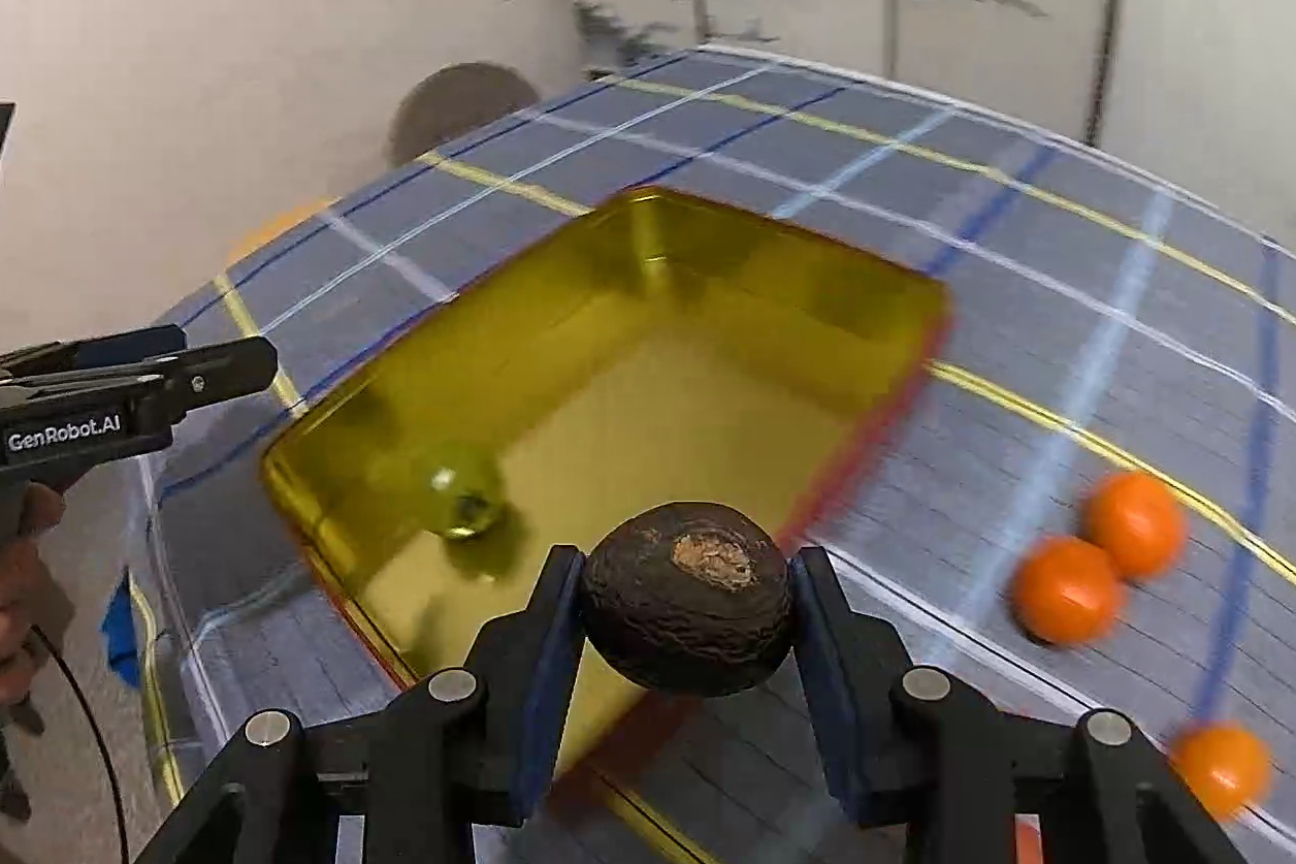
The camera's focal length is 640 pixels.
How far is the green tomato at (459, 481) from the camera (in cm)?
23.3
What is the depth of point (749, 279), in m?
0.313
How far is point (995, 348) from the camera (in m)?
0.280
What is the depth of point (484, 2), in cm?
143.7
